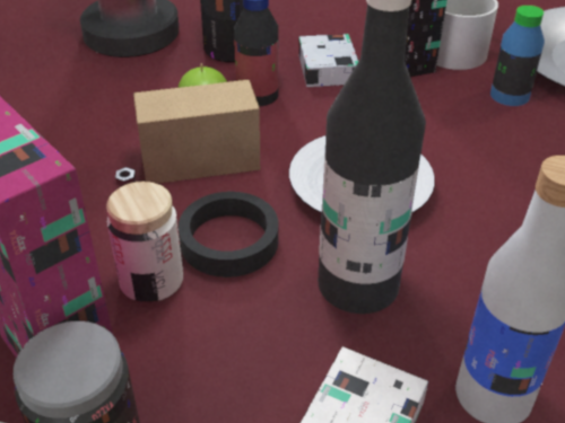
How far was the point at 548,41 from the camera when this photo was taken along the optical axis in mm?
1023

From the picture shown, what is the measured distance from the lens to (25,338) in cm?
53.8

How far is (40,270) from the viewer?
0.474 meters

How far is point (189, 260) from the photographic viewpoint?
704 mm

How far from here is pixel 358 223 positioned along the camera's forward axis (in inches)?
23.35

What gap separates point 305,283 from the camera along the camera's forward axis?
0.692 metres

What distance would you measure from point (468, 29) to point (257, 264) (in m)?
0.456

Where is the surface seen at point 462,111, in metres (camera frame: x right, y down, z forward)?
(0.221, -0.124, 0.908)

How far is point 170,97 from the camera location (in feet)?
2.551

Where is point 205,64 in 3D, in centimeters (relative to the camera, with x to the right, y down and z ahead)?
(-10.5, -20.0, 98.9)

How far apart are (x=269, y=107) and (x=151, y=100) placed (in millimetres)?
186

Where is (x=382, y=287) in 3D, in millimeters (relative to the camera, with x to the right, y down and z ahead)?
(87, 66, 646)

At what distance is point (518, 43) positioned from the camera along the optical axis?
34.02 inches

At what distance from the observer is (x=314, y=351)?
2.078 ft
